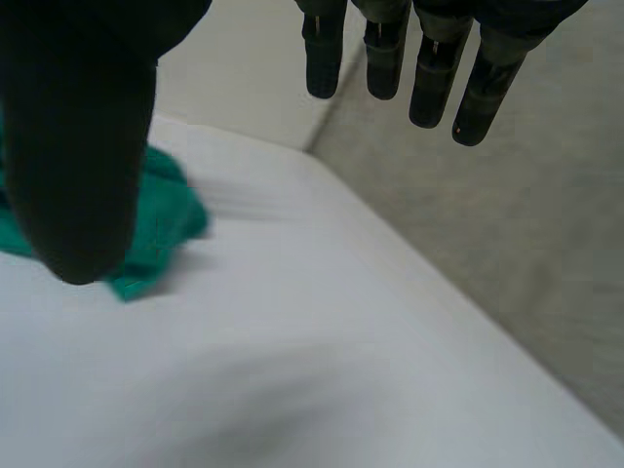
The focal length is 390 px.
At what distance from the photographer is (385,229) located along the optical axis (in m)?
0.773

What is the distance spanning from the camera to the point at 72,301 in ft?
0.912

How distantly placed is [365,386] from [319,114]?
718 mm

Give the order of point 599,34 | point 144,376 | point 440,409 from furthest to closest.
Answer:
point 599,34 → point 440,409 → point 144,376

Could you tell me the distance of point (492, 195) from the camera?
26.00 inches

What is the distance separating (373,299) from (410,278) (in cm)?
15.0

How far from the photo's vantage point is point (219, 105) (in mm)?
771

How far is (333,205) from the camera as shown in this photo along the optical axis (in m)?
0.734

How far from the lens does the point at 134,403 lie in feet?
0.792

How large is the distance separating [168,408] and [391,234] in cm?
58.2

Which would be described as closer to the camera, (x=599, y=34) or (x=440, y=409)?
(x=440, y=409)

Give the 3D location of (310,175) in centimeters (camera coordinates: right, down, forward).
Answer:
(0.4, -11.9, 82.1)

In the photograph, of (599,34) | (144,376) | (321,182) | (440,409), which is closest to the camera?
(144,376)

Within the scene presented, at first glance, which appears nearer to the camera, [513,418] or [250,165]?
[513,418]

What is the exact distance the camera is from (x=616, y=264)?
1.756 ft

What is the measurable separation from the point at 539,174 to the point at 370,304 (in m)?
0.368

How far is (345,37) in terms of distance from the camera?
2.751 feet

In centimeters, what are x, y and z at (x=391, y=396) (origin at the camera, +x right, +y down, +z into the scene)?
(7.9, 15.8, 36.6)

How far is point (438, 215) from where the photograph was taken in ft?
2.392

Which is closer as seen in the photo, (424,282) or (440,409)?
(440,409)

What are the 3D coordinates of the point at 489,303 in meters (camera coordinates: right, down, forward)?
(0.310, 0.125, 0.653)

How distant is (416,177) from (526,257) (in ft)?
0.822

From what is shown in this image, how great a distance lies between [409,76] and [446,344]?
1.800ft
